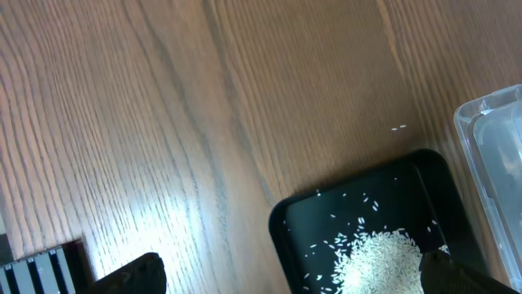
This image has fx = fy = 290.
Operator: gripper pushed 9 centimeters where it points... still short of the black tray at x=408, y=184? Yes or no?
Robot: yes
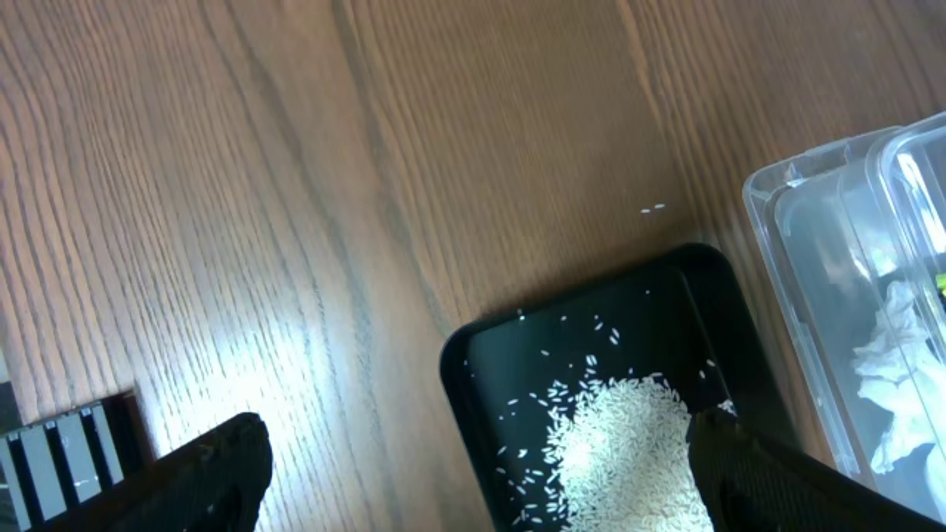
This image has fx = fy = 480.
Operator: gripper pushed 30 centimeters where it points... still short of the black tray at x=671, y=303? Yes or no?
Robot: no
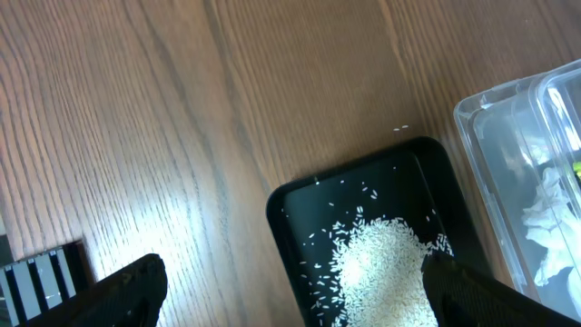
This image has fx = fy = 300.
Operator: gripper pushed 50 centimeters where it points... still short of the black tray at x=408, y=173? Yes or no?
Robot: no
